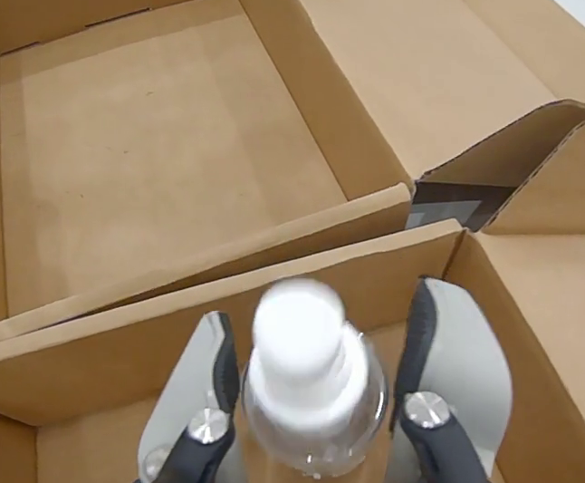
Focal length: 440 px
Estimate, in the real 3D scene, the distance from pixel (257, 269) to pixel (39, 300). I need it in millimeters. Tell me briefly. approx 156 mm
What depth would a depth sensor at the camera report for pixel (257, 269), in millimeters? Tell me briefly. About 167 mm from the camera.
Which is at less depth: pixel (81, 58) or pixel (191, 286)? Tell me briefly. Pixel (191, 286), I think.
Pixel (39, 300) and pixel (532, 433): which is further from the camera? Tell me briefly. Looks like pixel (39, 300).
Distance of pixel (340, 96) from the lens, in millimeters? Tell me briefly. Somewhere near 239 mm.
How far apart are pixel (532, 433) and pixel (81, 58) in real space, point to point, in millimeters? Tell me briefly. Just about 408 mm.
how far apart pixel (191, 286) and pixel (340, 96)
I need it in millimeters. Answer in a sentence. It comes to 133 mm.
